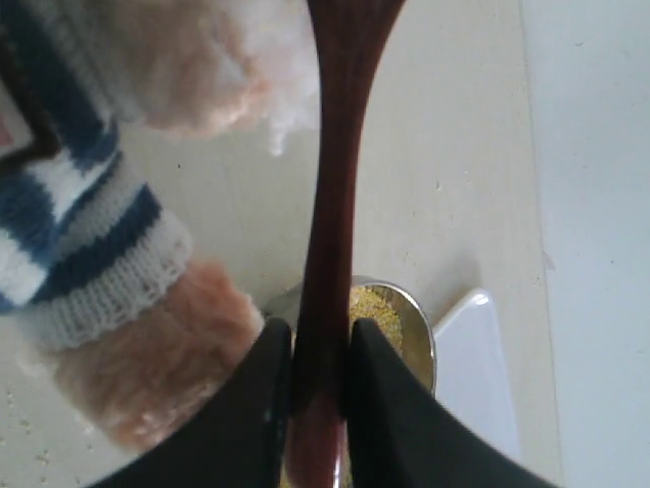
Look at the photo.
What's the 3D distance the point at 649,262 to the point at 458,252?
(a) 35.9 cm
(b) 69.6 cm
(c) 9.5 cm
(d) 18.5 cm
(d)
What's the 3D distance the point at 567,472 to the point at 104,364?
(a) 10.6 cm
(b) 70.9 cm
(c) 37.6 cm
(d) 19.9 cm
(b)
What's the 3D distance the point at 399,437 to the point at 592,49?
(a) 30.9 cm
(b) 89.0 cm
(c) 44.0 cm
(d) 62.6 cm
(c)
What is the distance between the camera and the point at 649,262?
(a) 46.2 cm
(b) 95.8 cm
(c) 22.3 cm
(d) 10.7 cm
(a)
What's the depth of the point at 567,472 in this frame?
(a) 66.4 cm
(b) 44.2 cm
(a)
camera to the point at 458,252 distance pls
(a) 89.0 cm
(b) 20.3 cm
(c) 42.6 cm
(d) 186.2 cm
(c)
